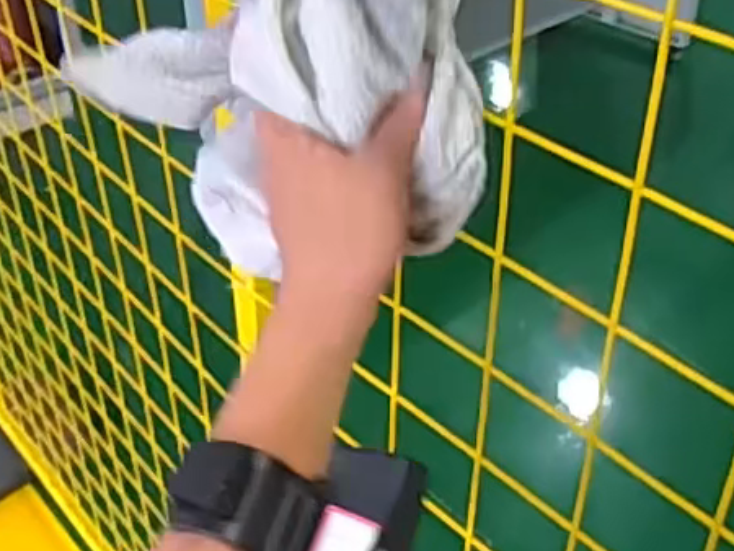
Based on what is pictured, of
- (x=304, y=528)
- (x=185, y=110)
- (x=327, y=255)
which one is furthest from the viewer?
(x=185, y=110)

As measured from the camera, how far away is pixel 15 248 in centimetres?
118.0

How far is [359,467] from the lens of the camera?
1.132 ft

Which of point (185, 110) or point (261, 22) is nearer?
point (261, 22)

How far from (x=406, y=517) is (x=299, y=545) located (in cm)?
4.1

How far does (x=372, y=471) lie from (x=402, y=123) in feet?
0.498

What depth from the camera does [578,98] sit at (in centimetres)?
267.3

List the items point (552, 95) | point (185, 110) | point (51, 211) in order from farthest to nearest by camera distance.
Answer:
point (552, 95) → point (51, 211) → point (185, 110)

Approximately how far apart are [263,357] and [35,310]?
0.933 metres

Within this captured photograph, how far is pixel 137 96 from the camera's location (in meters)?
0.496

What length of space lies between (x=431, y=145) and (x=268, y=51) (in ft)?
0.266

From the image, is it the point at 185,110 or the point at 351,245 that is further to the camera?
the point at 185,110

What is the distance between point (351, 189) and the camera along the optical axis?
0.392 meters

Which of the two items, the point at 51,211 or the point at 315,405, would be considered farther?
the point at 51,211

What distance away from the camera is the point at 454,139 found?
41.9cm

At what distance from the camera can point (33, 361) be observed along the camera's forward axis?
4.444 ft

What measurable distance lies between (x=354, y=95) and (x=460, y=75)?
0.179ft

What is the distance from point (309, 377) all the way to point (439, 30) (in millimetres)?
159

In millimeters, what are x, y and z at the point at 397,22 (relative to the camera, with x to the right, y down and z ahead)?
(12, -103, 392)

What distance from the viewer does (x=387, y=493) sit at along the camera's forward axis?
34.1 cm

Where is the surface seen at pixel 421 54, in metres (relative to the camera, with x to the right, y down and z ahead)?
(0.023, -0.093, 0.407)

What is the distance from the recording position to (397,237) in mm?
400

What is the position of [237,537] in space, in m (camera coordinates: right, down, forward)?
(-0.046, 0.093, 0.346)
